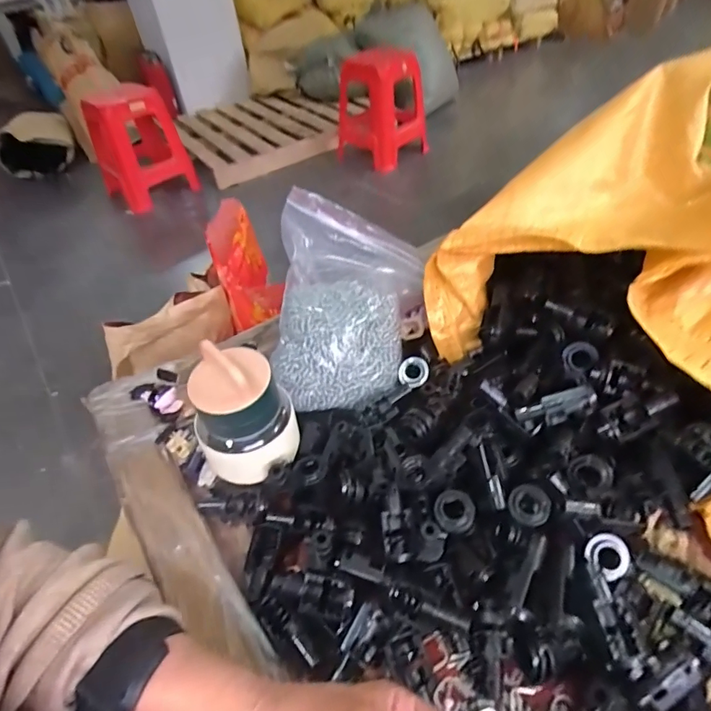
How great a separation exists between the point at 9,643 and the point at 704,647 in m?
0.38

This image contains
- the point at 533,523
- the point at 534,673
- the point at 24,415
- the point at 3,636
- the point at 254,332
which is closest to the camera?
the point at 3,636

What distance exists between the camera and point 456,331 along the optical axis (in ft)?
1.39

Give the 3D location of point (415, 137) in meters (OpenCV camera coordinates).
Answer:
(0.302, -1.101, 2.305)

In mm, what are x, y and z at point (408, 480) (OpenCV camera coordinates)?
(37, 86, 315)

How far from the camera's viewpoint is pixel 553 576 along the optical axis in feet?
0.93

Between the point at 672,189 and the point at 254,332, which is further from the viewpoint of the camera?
the point at 254,332

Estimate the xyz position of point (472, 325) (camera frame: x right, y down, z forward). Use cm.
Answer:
(10.9, -2.8, 42.4)

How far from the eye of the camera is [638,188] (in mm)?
369

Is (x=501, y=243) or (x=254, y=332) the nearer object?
(x=501, y=243)

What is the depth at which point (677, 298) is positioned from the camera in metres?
0.32

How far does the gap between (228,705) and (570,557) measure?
0.707ft

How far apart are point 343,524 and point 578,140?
36.2 cm

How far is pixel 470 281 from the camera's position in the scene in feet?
1.30

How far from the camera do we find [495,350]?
406mm

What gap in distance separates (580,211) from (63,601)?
45.0cm

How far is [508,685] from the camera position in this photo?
0.28 m

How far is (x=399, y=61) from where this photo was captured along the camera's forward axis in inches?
80.98

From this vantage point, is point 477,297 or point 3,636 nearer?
point 3,636

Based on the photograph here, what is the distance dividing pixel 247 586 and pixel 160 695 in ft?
0.34

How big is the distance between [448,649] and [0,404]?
169.5 cm

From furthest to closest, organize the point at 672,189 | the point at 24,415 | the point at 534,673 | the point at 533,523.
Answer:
the point at 24,415 > the point at 672,189 > the point at 533,523 > the point at 534,673

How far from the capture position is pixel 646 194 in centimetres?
36.7
